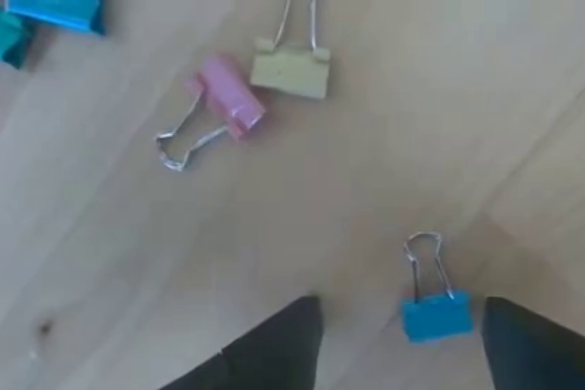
**Horizontally in the image, is the small blue binder clip near (436, 314) on the left or the right of the pink binder clip near (216, 84)?**
Right

**In which vertical direction, as seen in the image, should the gripper move to get closer to the small blue binder clip near (436, 314)?**
Up

